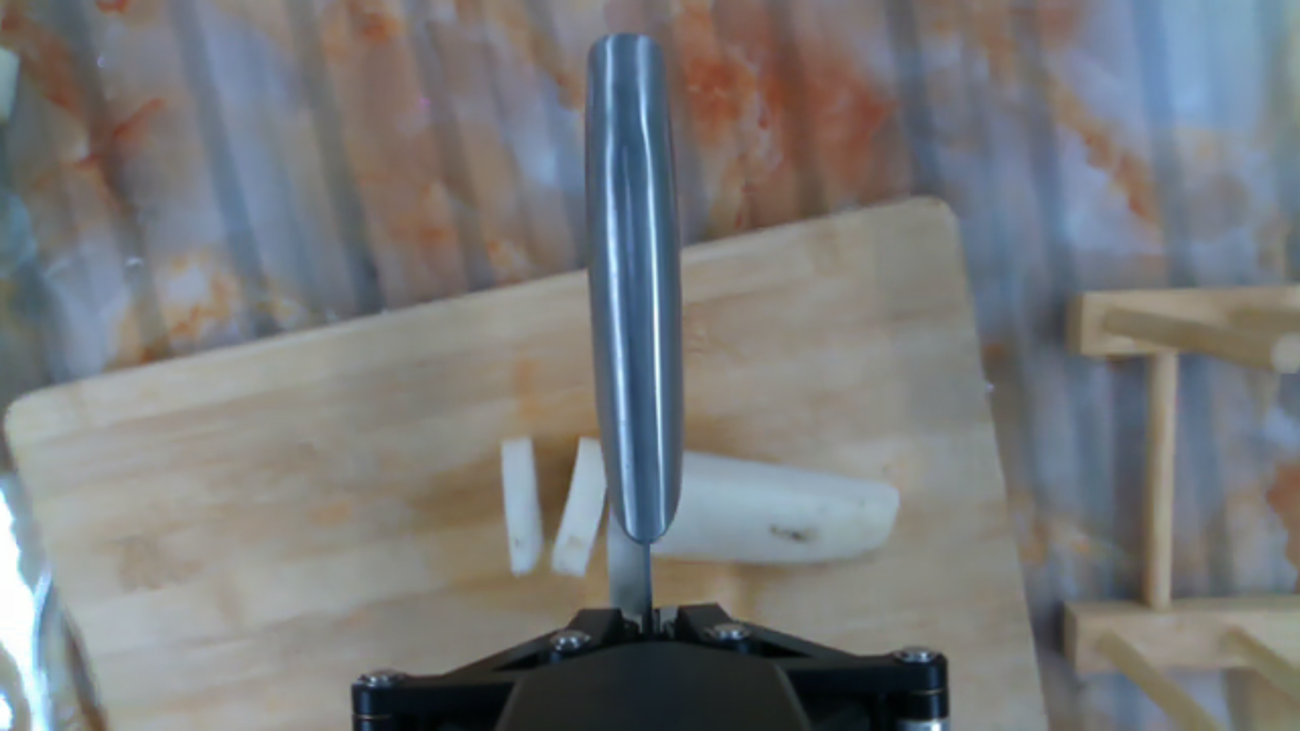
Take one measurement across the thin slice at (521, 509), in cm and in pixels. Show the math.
Physical span ≈ 4.5 cm
Edges: (514, 439), (529, 572)
Apparent span = √((529 − 514)² + (572 − 439)²) = 134 px
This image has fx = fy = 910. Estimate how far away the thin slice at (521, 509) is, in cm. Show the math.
Depth = focal length × physical span / apparent span = 910 × 4.5 / 134 = 30.6 cm
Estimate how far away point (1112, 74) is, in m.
0.31
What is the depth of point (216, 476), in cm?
32.3
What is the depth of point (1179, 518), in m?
0.33
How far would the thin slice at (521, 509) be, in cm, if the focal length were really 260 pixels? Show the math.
Depth = focal length × physical span / apparent span = 260 × 4.5 / 134 = 8.7 cm
